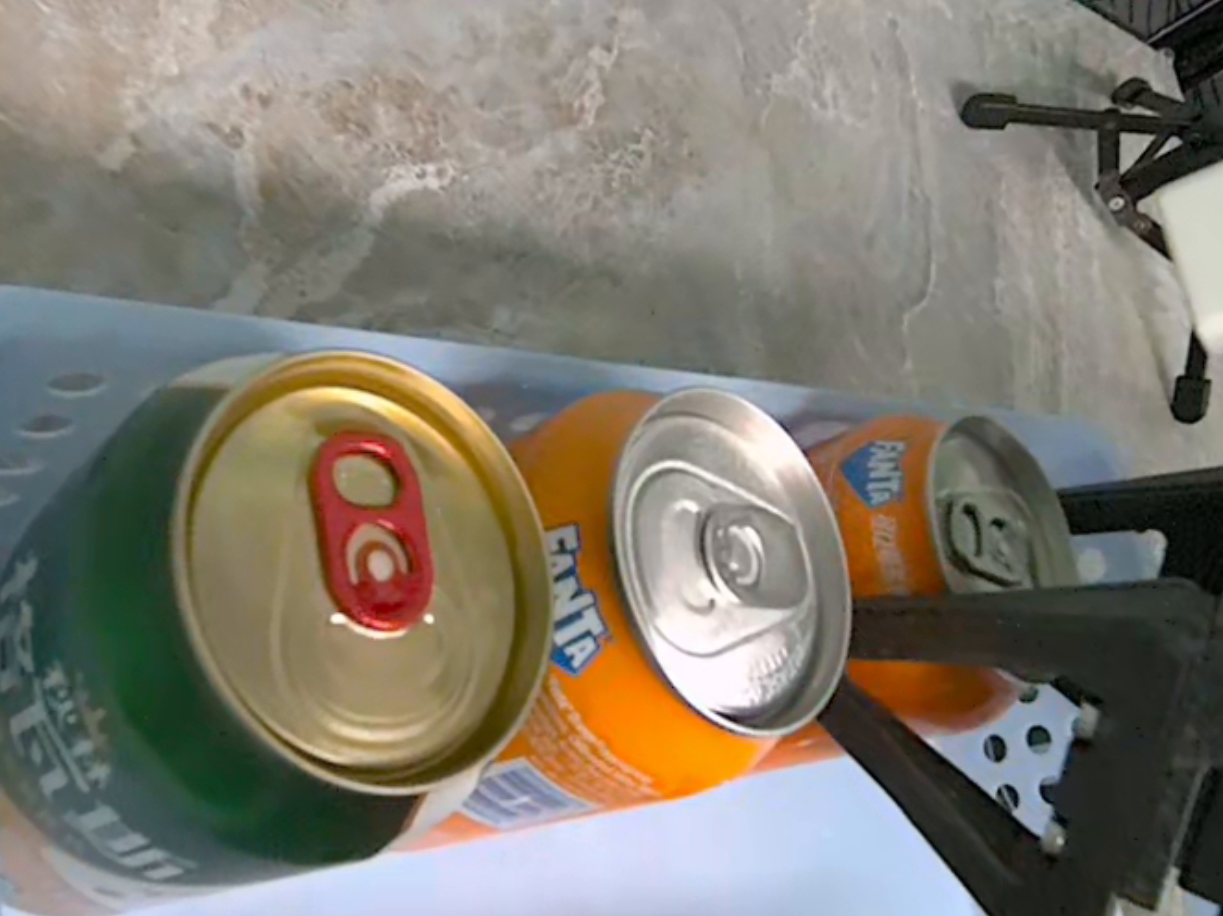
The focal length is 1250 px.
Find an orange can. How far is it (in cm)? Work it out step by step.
Pixel: (679, 495)
Opposite edges: (642, 803), (702, 387)
Apparent size = sqrt((702 - 642)^2 + (803 - 387)^2) = 420 px
Actual size ≈ 6.5 cm
Distance = focal length * actual size / apparent size = 1250 * 6.5 / 420 = 19.3 cm
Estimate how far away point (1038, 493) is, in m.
0.272
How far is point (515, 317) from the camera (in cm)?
35.2
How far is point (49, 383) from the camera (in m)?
0.177
